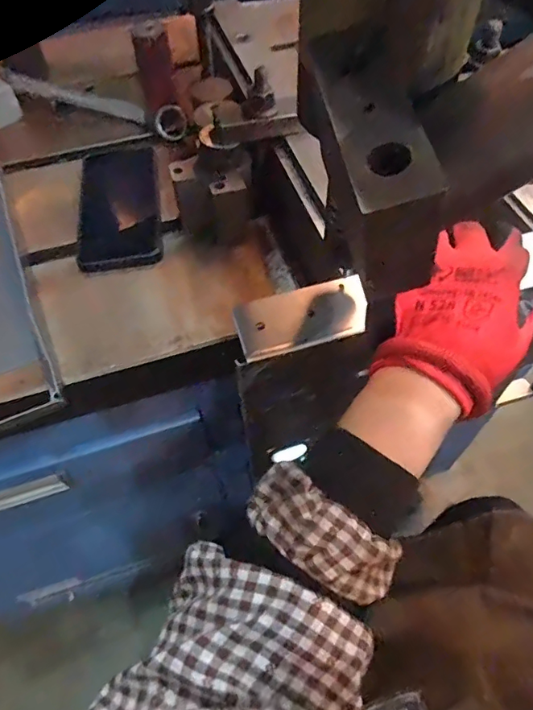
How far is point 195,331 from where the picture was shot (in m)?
0.42

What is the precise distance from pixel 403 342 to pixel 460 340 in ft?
0.10

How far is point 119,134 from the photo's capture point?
576 mm

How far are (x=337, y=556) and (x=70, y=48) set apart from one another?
0.79 m

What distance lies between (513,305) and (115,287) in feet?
1.08

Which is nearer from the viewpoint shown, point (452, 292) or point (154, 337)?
point (452, 292)

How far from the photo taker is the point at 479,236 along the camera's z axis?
30.7 centimetres

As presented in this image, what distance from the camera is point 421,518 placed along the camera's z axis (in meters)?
1.10

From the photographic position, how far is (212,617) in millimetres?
231

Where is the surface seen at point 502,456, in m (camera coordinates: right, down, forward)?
(0.520, 0.225, 1.081)

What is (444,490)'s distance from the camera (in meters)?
1.11

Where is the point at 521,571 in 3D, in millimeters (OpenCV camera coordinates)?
(278, 236, 534)

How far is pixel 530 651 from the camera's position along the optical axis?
43.0cm

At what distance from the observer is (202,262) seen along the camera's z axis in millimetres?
459

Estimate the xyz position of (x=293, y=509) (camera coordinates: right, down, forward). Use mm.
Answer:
(13, 76, 241)

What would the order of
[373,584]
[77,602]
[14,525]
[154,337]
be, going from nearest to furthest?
[373,584] → [154,337] → [14,525] → [77,602]

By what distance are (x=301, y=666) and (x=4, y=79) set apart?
26.91 inches

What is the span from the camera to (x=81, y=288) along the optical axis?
0.45 m

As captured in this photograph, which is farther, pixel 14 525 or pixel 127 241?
pixel 14 525

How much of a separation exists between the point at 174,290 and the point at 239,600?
28.8cm

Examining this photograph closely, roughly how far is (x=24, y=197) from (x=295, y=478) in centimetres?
46.5

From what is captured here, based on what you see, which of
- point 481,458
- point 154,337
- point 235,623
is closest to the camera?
point 235,623

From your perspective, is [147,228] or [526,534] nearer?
[147,228]
